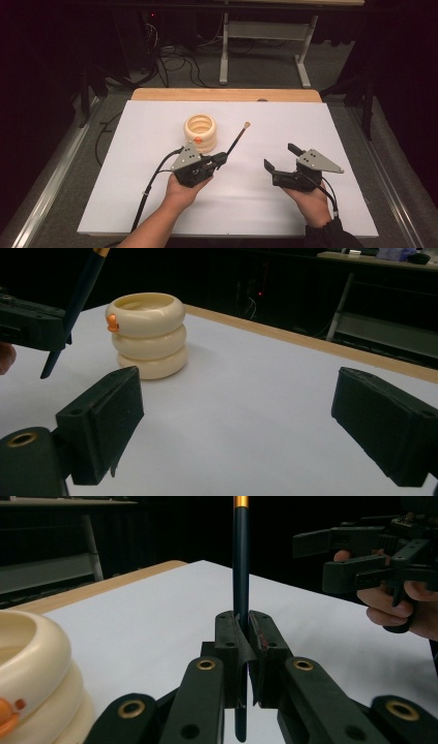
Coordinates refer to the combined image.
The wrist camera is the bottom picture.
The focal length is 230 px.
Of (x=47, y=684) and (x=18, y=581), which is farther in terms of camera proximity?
(x=18, y=581)

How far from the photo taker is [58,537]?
1.393 meters

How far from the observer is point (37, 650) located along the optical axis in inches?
5.00

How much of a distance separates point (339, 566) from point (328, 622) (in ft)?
0.792

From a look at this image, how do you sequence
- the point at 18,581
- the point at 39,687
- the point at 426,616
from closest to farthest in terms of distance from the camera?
the point at 39,687 → the point at 426,616 → the point at 18,581

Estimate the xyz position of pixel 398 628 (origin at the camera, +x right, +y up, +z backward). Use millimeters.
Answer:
(188, -8, -233)

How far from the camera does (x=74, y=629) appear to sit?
0.304m

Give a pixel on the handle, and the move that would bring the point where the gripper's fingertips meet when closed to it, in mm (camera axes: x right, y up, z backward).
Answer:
(239, 558), offset (-1, 33, 19)

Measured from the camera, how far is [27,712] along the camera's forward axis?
0.118 meters

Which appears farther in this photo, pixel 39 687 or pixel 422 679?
pixel 422 679

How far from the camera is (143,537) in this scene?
2140 millimetres

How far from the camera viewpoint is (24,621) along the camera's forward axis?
15.8 centimetres

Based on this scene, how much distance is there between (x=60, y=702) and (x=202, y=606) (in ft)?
0.889

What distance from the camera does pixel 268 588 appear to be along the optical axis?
1.575ft

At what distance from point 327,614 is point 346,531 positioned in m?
0.202

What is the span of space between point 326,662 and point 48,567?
1690mm

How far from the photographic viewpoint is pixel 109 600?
38.0 centimetres

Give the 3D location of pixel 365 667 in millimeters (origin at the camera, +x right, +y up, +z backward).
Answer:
(185, -60, -282)
